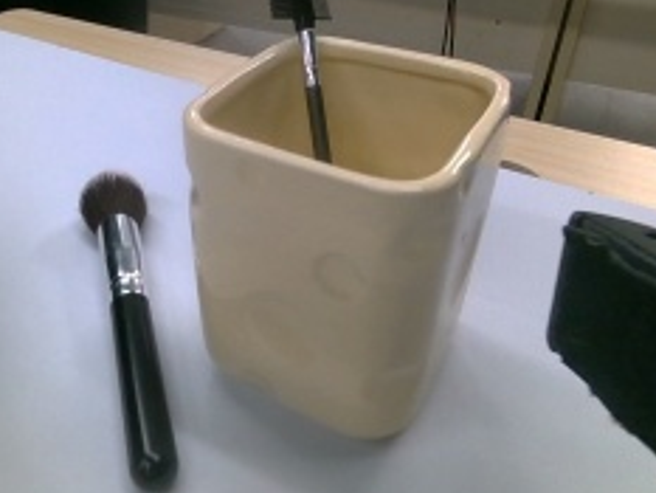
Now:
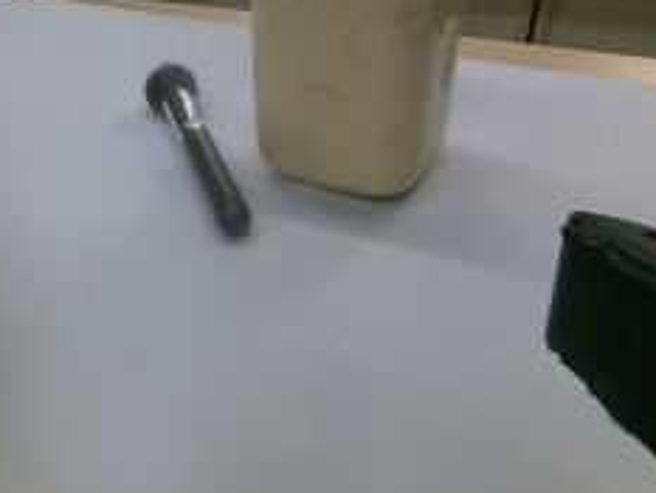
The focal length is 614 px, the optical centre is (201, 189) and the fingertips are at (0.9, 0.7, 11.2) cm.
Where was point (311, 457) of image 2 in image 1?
out of view
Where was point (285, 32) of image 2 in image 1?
[232, 228]
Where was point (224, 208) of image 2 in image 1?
[140, 454]
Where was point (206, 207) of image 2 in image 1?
[123, 436]
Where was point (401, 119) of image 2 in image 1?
[391, 364]
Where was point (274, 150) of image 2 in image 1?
[221, 353]
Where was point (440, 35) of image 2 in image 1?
[452, 253]
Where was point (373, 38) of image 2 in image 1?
[353, 267]
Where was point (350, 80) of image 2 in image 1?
[320, 310]
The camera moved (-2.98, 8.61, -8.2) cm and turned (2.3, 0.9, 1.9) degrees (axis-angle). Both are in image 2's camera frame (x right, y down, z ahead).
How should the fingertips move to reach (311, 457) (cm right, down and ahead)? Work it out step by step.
Match in image 1: out of view, so can't triangulate
Estimated depth ≈ 18.3 cm
Right of the camera = (x − centre x) × depth / focal length = (311 − 201) × 18.3 / 614 = 3.3 cm
Down from the camera = (y − centre y) × depth / focal length = (457 − 189) × 18.3 / 614 = 8.0 cm
Offset = (right, down, depth) − fingertips = (3.3, 8.0, 18.3) − (0.9, 0.7, 11.2) = (2.4, 7.3, 7.1) cm
Would closing now pinch that exact spot? no
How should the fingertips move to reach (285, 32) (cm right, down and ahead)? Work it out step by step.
Match in image 1: (232, 228)
Lens distortion: small
Without the rotation = (232, 228) rotated by (-2.3, -0.9, -1.9) degrees = (224, 252)
Parallax in y = 252 − 32 = 220 px
Pixels from centre = 252 − 189 = 63 px
Depth = (focal length × move down − pixels from centre × move ahead) / parallax = (614 × 8.61 − 63 × (-8.2)) / 220 = (5286.54 − (-516.6)) / 220 = 5803.14 / 220 = 26.4 cm
Right of the camera = (x − centre x) × depth / focal length = (285 − 201) × 26.4 / 614 = 3.6 cm
Down from the camera = (y − centre y) × depth / focal length = (32 − 189) × 26.4 / 614 = -6.8 cm
Offset = (right, down, depth) − fingertips = (3.6, -6.8, 26.4) − (0.9, 0.7, 11.2) = (2.7, -7.5, 15.2) cm
Would closing now pinch that exact spot? no
